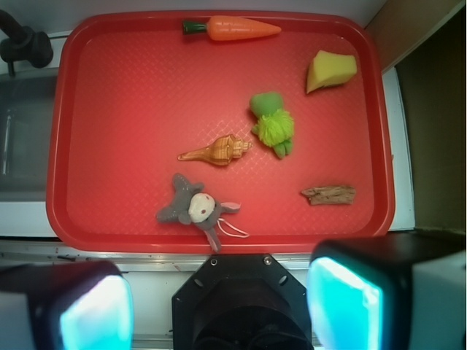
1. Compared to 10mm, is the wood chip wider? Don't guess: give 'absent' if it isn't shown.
Yes.
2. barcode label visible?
No.
